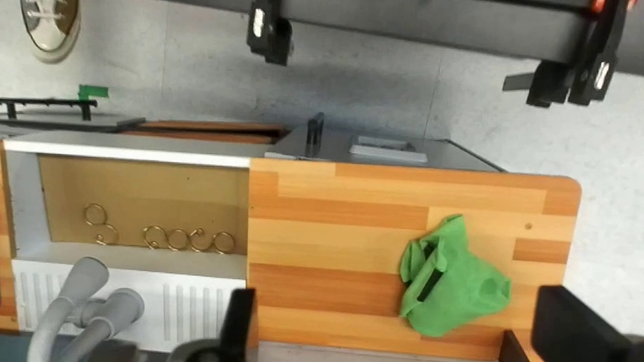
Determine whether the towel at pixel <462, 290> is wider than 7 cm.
Yep.

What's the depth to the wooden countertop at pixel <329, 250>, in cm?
66.0

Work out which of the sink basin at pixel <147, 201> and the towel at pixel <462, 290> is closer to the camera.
towel

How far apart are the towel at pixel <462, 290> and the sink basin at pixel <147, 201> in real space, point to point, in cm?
46.6

